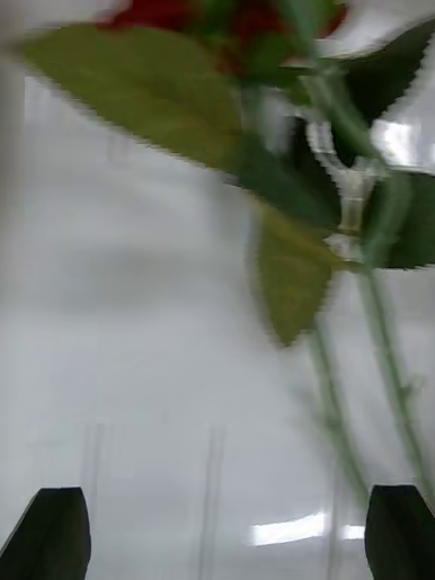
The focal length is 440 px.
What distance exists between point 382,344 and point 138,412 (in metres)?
0.112

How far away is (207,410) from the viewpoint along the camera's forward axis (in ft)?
0.613

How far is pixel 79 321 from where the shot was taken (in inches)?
6.91

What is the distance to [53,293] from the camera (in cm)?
17.4

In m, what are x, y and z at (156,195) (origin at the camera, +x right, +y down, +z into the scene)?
(-0.025, -0.039, 0.182)

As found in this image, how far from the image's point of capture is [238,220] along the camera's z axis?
0.190 metres

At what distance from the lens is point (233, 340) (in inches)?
7.45

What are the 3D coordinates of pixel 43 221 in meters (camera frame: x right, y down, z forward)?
(-0.068, -0.027, 0.173)

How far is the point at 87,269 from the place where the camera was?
17.6 centimetres

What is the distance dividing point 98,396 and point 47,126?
10.9cm

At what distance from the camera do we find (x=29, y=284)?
172 mm

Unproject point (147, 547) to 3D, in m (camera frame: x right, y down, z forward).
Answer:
(-0.029, 0.105, 0.181)

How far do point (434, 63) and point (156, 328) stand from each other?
7.17 inches

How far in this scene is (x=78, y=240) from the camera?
6.91 inches

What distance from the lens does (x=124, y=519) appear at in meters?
0.179

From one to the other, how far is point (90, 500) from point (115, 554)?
0.080 feet

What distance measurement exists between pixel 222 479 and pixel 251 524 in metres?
0.025

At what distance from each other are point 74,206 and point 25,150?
1.13 inches
